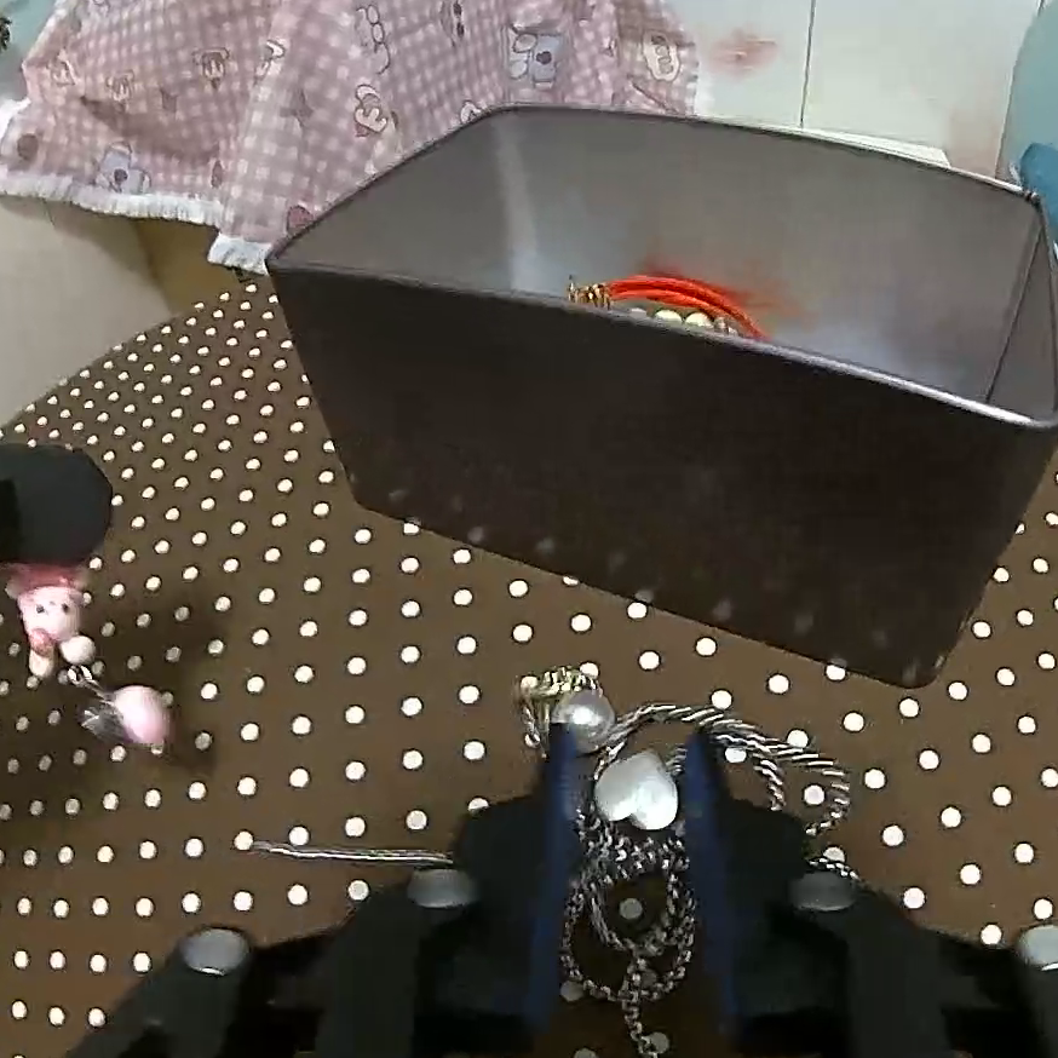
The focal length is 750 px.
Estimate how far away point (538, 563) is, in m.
0.160
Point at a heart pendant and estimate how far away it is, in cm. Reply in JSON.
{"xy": [639, 792], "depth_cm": 11.9}
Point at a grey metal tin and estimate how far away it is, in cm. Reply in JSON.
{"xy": [689, 490], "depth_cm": 12.3}
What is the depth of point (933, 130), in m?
1.115
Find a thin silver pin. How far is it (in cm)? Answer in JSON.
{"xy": [348, 852], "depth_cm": 12.2}
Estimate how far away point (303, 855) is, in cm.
12.1
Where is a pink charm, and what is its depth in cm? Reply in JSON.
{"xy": [59, 622], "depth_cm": 9.8}
